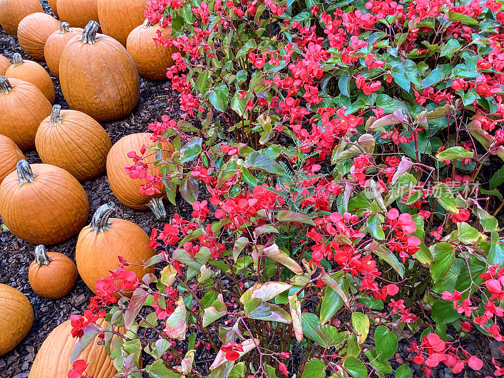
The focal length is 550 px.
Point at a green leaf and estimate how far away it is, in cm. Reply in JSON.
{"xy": [385, 343], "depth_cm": 115.3}
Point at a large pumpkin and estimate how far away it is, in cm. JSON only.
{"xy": [98, 75], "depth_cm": 197.2}
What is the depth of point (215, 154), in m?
1.467
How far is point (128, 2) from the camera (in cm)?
226.3
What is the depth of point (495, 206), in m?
1.625
